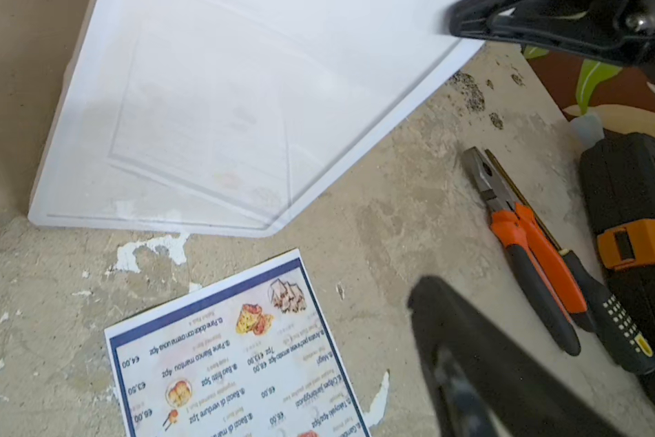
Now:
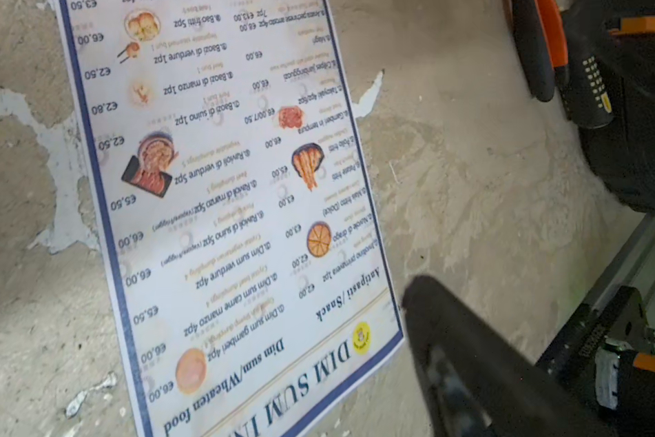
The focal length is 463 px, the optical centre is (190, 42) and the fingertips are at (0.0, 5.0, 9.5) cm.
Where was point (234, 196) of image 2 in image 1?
out of view
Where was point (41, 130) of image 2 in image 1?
out of view
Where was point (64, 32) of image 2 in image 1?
[125, 415]
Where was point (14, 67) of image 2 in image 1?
out of view
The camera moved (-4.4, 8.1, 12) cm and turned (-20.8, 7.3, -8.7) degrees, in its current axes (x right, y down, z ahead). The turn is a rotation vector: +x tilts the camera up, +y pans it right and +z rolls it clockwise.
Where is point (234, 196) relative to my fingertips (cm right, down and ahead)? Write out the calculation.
In image 1: out of view, so can't triangulate
Depth ≈ 19.4 cm
Right of the camera ≈ 1.8 cm
Down from the camera ≈ 6.0 cm
Offset = (right, down, depth) − fingertips = (1.8, 6.0, 19.4) − (0.0, 5.0, 9.5) = (1.8, 1.0, 9.9) cm
If I closed now, would that point be between the fingertips? no
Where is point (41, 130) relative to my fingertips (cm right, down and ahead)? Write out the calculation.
In image 1: out of view, so can't triangulate
Depth ≈ 15.5 cm
Right of the camera = (x − centre x) × depth / focal length = (41 − 190) × 15.5 / 463 = -5.0 cm
Down from the camera = (y − centre y) × depth / focal length = (130 − 42) × 15.5 / 463 = 2.9 cm
Offset = (right, down, depth) − fingertips = (-5.0, 2.9, 15.5) − (0.0, 5.0, 9.5) = (-5.0, -2.1, 6.0) cm
If I closed now, would that point be between the fingertips? no
